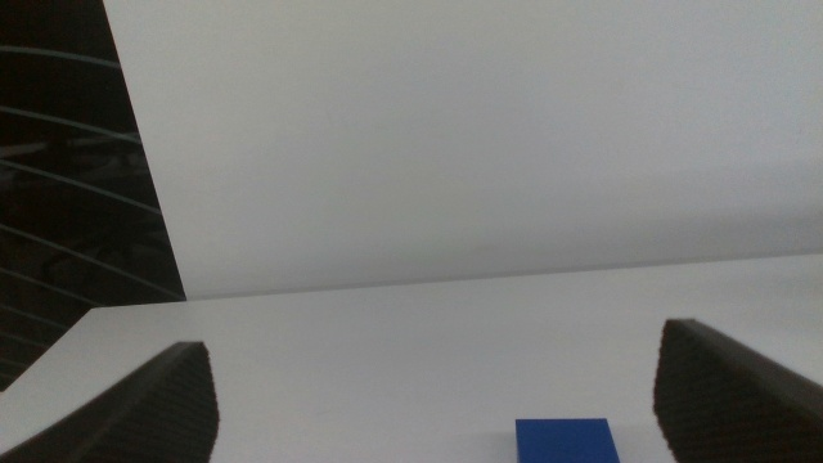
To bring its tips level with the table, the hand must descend 20.5cm.
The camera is 27.7cm above the table.
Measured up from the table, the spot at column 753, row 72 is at 17.9cm.
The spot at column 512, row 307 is 0.0cm above the table.
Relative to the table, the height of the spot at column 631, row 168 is 9.0cm.
